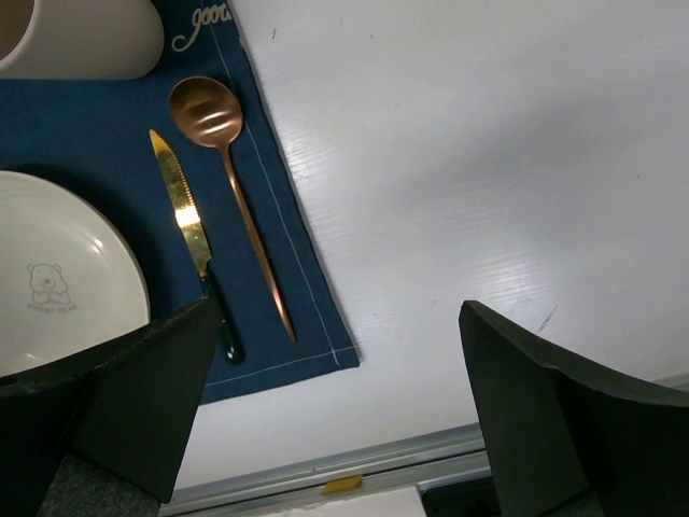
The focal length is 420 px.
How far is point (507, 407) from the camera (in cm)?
10.5
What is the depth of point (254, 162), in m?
0.31
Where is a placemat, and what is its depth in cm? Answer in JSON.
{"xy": [75, 134], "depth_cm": 31.4}
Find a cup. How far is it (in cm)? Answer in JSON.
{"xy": [51, 38], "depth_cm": 18.9}
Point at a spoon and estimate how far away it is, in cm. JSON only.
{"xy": [207, 110], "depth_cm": 28.6}
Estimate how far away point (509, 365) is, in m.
0.10
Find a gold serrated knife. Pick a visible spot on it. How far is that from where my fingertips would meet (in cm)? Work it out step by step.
Where the fingertips would meet: pixel (337, 309), depth ≈ 14.9 cm
Gold serrated knife: pixel (187, 218), depth ≈ 32.7 cm
Ahead = object depth - fingertip depth = 32.7 - 14.9 = 17.8 cm
Right of the fingertips ≈ -12.3 cm
Down from the fingertips ≈ -4.8 cm
Total distance = √(ahead² + right² + down²) = √(17.8² + (-12.3)² + (-4.8)²) = 22.2 cm
